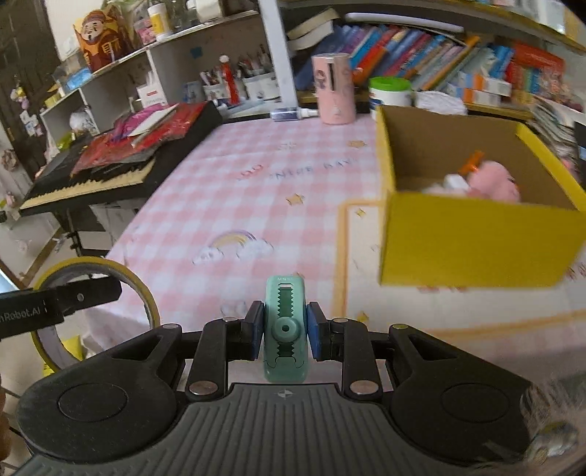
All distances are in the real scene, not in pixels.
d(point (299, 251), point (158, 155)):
45.9 cm.
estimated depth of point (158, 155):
58.2 cm.
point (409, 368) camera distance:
6.2 cm.
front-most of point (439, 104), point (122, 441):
Point (122, 441).
